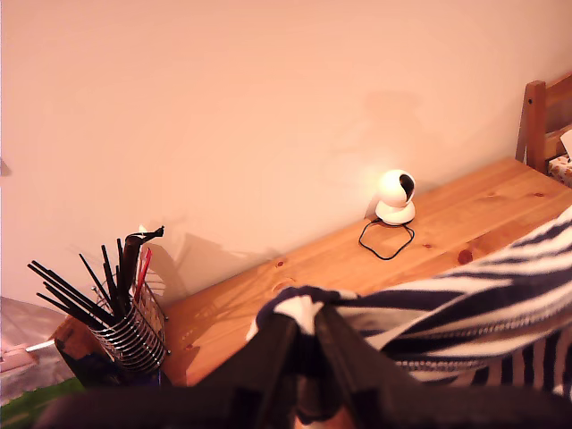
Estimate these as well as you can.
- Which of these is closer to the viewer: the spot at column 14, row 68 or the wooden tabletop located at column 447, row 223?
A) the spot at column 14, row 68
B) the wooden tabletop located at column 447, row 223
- A
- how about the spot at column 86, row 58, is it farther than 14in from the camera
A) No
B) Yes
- B
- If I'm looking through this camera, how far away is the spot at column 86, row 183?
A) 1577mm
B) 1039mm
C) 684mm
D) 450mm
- C
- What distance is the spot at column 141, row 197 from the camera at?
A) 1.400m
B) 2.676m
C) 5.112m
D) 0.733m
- D
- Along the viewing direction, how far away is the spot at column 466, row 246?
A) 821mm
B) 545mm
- A
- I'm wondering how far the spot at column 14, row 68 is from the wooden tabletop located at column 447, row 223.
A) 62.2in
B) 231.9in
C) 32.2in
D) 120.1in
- C
